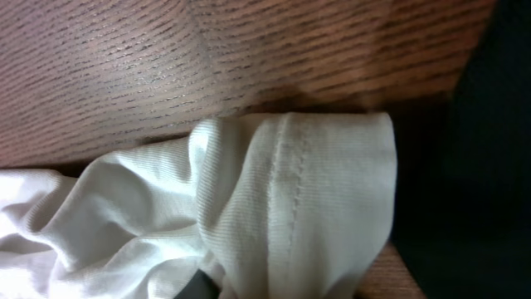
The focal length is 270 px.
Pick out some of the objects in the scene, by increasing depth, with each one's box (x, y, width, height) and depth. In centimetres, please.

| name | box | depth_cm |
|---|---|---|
| white cloth | [0, 114, 397, 185] | 6.2 |
| black fabric | [392, 0, 139, 299] | 7.2 |

